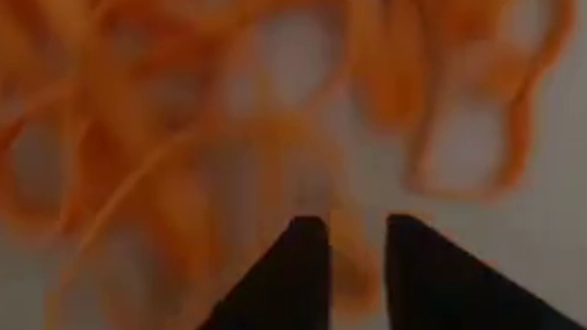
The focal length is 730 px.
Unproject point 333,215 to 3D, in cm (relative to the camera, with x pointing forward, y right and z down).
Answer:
(13.9, 0.8, 0.9)

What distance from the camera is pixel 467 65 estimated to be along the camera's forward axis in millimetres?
143

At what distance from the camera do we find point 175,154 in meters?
0.13

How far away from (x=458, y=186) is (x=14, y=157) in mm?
84

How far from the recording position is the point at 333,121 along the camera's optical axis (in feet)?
0.46

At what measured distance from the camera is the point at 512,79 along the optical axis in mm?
145

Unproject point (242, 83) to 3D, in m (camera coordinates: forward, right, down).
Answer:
(0.132, -0.009, -0.015)

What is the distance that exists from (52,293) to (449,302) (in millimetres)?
82

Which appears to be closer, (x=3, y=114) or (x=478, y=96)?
(x=3, y=114)

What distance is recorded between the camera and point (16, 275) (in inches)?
5.16

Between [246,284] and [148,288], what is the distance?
59 millimetres

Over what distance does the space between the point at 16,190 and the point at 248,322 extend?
73mm

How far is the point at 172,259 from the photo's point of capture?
5.23 inches

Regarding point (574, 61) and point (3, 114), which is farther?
point (574, 61)

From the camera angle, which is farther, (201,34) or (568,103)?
(568,103)

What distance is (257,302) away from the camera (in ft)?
0.25

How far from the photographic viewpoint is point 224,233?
13.5 centimetres

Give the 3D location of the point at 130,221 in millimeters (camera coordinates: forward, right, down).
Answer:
(130, -29, 10)

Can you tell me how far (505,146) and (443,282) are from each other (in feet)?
0.23

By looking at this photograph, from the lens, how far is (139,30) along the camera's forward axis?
12.4cm
